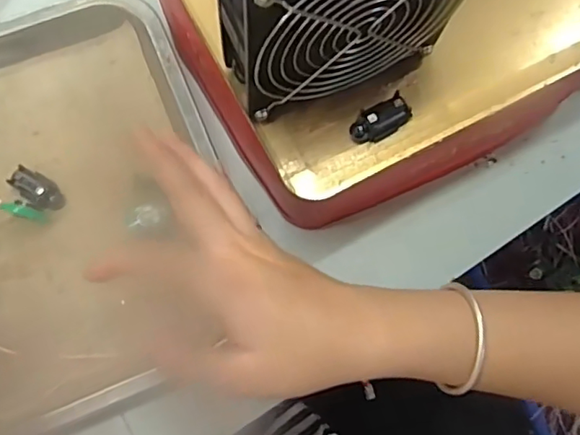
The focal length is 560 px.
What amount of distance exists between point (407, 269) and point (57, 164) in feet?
0.818

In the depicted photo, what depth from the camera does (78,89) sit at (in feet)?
1.271

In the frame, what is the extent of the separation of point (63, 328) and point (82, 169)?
104 mm

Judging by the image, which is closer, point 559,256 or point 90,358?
point 90,358

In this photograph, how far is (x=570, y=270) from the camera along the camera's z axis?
2.194 ft

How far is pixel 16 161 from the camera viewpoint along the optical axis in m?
0.371

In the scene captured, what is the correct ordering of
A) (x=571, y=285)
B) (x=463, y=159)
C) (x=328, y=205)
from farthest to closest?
(x=571, y=285) > (x=463, y=159) > (x=328, y=205)

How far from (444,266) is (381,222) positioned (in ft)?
0.177

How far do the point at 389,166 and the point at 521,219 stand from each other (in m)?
0.128

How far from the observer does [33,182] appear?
360 millimetres

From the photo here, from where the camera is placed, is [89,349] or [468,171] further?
[468,171]

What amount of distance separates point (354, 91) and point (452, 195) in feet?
0.371

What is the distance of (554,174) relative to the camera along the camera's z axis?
0.392 meters

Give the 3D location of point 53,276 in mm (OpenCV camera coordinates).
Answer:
(-150, 38, 355)

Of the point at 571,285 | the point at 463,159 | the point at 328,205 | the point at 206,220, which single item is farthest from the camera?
the point at 571,285

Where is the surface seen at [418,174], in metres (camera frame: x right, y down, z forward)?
(0.078, -0.026, 0.348)

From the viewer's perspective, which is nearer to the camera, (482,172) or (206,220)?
(206,220)

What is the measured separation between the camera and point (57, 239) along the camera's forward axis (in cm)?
36.2

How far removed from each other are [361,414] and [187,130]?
1.174ft

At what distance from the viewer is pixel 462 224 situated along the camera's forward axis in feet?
1.302

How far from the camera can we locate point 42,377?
0.341 m

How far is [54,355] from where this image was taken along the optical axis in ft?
1.129

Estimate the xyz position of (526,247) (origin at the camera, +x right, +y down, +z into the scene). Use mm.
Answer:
(281, 36, 678)
